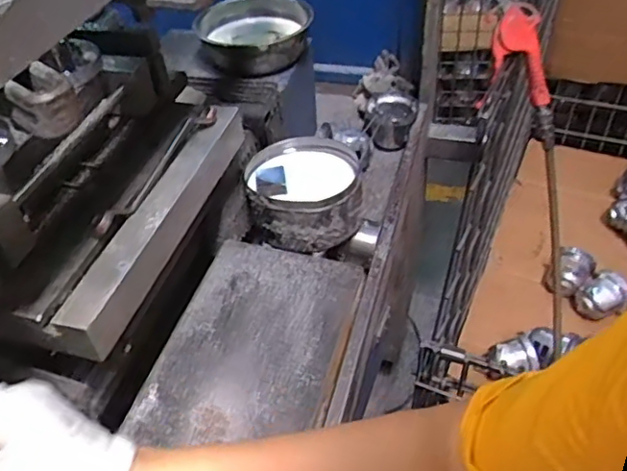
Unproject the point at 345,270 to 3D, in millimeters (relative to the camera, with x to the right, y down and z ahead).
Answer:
(38, 42, 720)

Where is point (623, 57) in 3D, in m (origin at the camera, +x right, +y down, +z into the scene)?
(0.682, -0.392, 1.333)

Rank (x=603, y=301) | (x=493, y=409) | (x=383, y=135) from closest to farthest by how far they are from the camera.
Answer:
1. (x=493, y=409)
2. (x=383, y=135)
3. (x=603, y=301)

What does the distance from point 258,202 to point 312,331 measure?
191 millimetres

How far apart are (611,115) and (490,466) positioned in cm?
154.4

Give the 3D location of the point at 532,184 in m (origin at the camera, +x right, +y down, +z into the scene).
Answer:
(0.547, -0.128, 1.505)

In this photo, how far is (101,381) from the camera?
614mm

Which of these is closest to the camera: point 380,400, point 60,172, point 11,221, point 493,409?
point 493,409

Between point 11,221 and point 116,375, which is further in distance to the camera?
point 116,375

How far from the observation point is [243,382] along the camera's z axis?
61.4 centimetres

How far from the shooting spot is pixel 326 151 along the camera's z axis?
0.83 meters

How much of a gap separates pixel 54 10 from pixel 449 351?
2.259ft

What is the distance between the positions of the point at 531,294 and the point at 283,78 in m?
0.71

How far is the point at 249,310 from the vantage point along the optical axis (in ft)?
2.23

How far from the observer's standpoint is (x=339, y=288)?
701mm

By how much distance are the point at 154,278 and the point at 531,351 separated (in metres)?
0.77

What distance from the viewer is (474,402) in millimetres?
357

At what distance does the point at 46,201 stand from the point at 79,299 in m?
0.12

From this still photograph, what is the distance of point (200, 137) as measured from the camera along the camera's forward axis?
66.6 cm

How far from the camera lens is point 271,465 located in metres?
0.35

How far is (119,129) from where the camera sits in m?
0.65

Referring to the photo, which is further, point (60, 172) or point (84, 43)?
point (84, 43)

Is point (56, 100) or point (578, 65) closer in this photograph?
point (56, 100)
